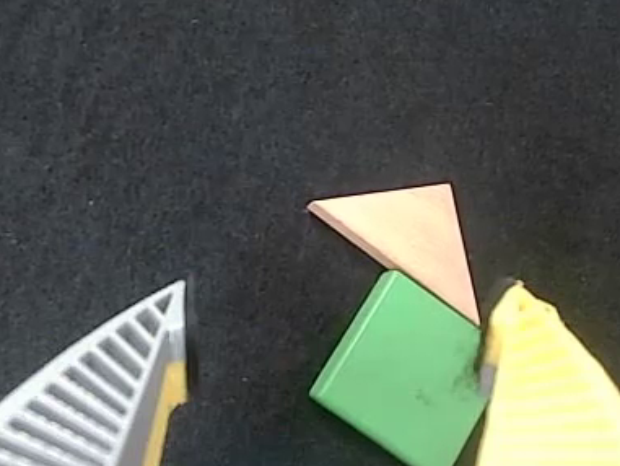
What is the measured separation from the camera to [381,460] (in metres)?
0.177

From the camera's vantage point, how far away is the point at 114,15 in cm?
17.3

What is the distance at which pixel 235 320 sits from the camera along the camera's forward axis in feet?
0.563

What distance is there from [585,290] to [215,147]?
0.323ft

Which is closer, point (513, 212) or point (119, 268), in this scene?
point (119, 268)

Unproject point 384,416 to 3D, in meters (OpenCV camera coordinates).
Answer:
(0.016, 0.041, 0.171)

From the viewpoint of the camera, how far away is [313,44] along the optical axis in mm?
184

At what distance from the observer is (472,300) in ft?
0.604

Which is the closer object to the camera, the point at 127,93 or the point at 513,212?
the point at 127,93

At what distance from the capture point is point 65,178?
6.53 inches

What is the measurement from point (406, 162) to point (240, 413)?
0.072 meters

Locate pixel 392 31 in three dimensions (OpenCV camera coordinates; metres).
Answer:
(0.021, -0.051, 0.189)

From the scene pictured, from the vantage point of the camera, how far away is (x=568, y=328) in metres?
0.192

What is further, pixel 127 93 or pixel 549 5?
pixel 549 5

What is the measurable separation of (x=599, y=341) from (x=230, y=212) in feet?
0.318

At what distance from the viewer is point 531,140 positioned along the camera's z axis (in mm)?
195

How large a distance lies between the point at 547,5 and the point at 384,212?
0.241ft

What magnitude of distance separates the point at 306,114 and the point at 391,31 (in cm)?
3.2

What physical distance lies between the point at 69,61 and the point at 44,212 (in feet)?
0.120

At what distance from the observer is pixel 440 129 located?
0.189 meters

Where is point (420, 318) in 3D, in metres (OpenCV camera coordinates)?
(0.025, 0.019, 0.174)
